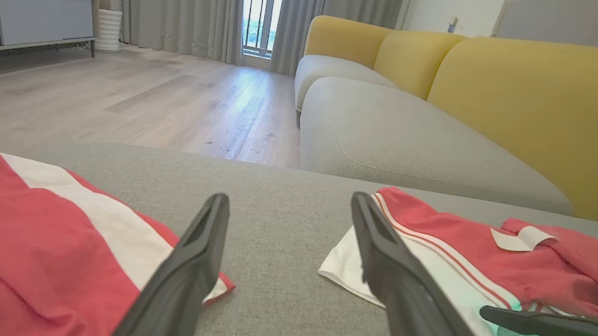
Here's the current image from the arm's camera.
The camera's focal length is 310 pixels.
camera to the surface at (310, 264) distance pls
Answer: 0.26 m.
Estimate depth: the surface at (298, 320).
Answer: 0.21 m.
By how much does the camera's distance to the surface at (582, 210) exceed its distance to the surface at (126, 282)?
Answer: 0.51 m.
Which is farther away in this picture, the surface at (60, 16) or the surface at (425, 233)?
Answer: The surface at (60, 16).
